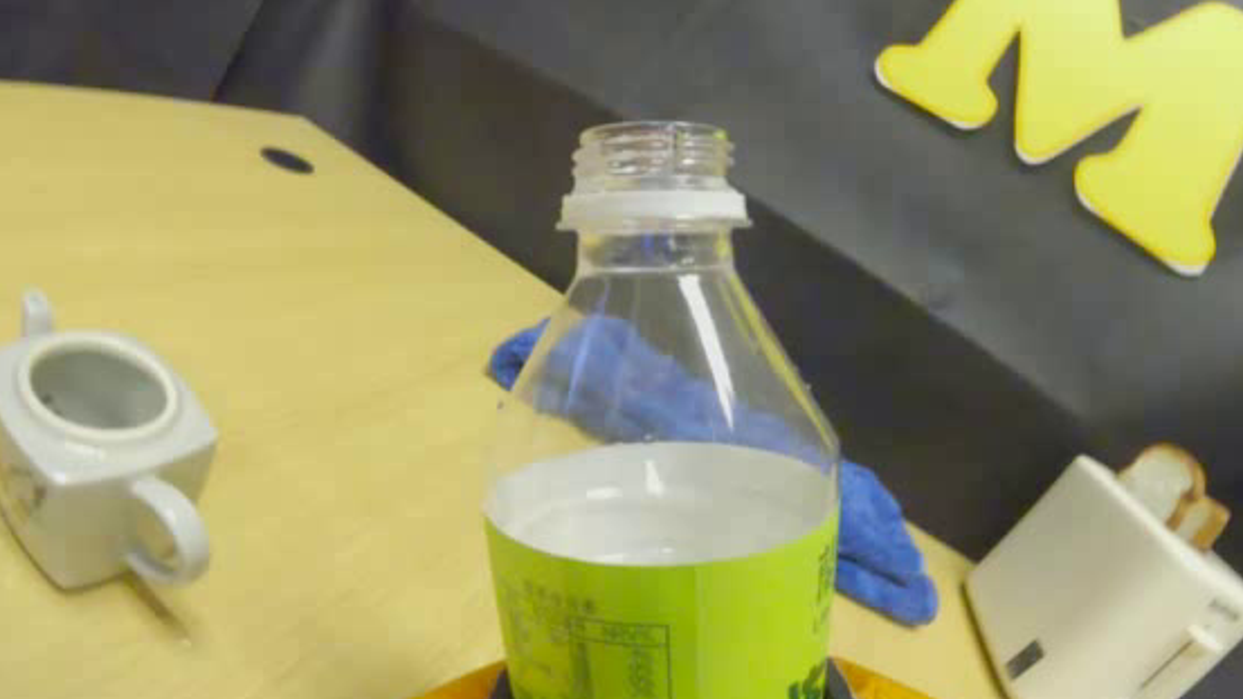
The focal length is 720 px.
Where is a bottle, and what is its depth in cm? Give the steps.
Pixel: (661, 475)
Edge pixels: (487, 515), (832, 540)
Size in pixels = sqrt((832 - 487)**2 + (540 - 515)**2) = 346 px
True size ~ 5.4 cm
Depth = focal length * true size / size in pixels = 720 * 5.4 / 346 = 11.2 cm
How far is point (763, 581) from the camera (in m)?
0.101
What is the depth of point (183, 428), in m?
0.181
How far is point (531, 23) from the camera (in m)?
0.726
